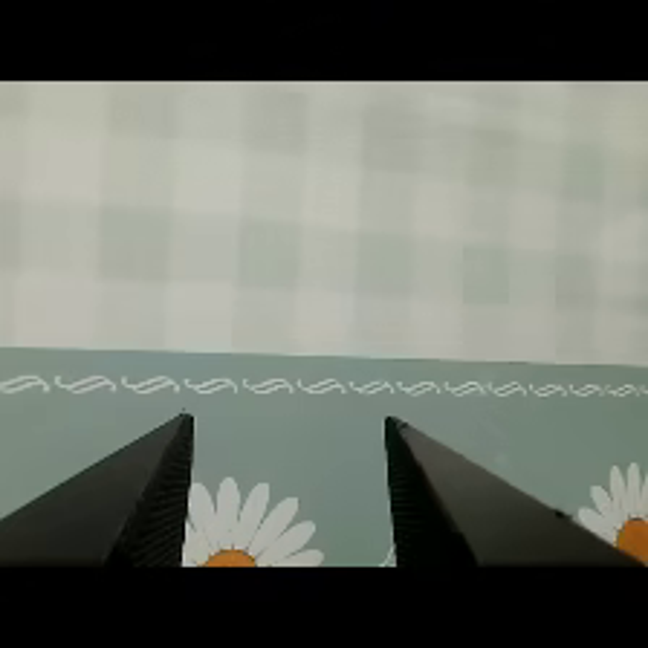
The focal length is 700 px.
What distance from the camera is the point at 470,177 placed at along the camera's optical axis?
46.3 centimetres

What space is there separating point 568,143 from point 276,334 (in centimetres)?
25.8

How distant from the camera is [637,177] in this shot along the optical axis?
1.693ft

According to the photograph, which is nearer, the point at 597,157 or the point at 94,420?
the point at 94,420

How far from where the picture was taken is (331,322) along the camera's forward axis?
426 mm

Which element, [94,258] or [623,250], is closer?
[94,258]

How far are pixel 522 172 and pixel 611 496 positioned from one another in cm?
24.1

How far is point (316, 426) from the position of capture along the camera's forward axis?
0.422 m

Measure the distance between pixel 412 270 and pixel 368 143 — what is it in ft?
0.278

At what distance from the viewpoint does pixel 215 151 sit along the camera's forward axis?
0.399 metres

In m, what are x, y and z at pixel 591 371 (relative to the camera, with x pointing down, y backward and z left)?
(0.026, -0.499, -0.208)

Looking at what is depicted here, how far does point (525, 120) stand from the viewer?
47.9 centimetres

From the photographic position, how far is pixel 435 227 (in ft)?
1.487

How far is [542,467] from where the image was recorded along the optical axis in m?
0.482

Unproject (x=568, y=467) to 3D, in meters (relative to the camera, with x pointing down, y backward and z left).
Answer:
(0.093, -0.489, -0.188)

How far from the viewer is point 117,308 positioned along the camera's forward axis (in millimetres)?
380

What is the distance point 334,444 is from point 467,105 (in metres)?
0.240

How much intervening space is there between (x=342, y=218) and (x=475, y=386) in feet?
0.472

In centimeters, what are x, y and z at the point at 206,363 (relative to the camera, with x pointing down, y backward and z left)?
(1.6, -39.8, 5.4)

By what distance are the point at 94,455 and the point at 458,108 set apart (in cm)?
31.6
